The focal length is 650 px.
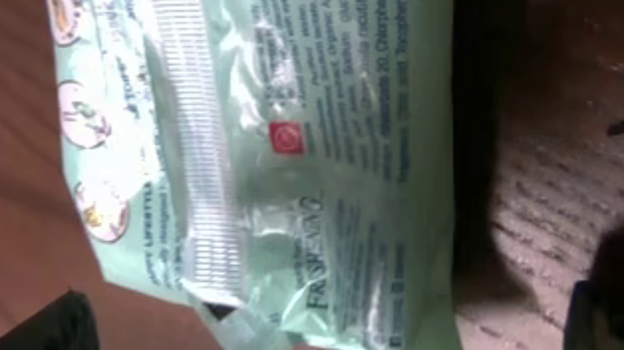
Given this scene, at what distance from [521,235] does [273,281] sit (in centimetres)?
4.0

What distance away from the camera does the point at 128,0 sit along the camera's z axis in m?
0.10

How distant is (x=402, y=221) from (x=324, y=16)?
29 millimetres

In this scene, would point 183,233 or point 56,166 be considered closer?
point 183,233

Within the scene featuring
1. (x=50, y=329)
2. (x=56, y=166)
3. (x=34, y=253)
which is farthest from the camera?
(x=34, y=253)

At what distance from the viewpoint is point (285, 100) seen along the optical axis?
8.9 centimetres

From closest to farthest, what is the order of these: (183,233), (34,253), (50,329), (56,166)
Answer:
(50,329), (183,233), (56,166), (34,253)

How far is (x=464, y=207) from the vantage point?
107 millimetres

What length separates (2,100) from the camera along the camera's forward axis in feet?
0.57

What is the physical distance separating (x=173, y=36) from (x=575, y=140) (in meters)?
0.06

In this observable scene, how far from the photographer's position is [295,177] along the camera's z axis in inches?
3.70

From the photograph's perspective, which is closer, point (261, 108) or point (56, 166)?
point (261, 108)

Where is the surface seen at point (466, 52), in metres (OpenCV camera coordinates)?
(0.024, -0.019, 0.097)

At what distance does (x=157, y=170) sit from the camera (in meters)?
0.11

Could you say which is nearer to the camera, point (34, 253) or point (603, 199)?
point (603, 199)

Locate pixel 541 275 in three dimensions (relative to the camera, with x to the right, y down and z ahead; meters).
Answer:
(0.037, 0.016, 0.104)

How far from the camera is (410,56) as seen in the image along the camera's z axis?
0.262ft

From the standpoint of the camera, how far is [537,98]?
0.09m

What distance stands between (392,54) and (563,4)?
2.7cm

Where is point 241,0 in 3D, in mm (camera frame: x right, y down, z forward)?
(-10, -24, 86)

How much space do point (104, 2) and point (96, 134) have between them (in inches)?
0.94

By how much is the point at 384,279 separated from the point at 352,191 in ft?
0.04

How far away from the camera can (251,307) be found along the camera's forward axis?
109mm
